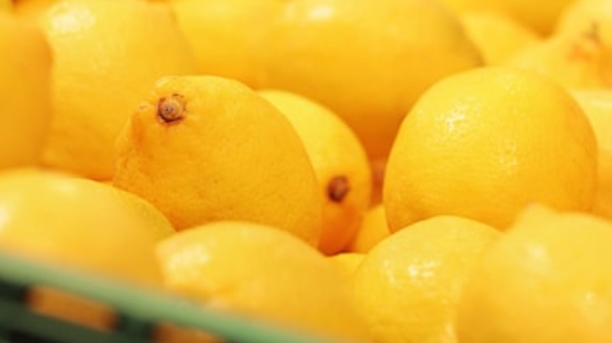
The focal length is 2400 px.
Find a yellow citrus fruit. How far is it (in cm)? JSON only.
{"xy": [54, 222], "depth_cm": 75.8}
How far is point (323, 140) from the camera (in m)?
0.948
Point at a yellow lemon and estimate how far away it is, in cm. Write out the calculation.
Pixel: (364, 52)
Edge pixels: (264, 47), (480, 59)
Size in the image = √((480 - 264)² + (59 - 47)²) = 216 px
Physical size ≈ 9.0 cm
Distance from the camera = focal length · physical size / size in the image = 2400 · 9.0 / 216 = 100.0 cm
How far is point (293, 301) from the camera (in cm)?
78.4
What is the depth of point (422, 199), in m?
0.891
